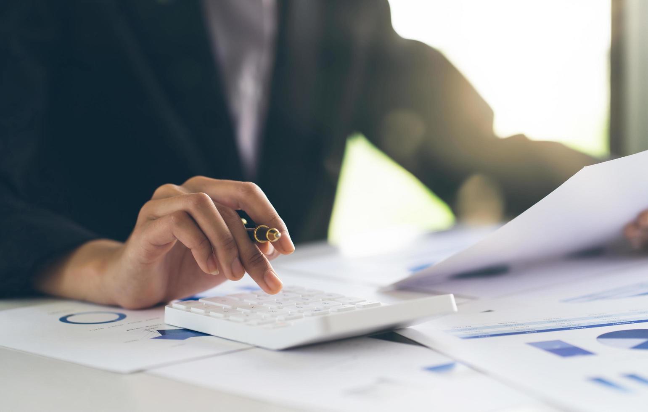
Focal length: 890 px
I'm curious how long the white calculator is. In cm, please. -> 17
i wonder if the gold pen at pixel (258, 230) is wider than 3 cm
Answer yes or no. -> no
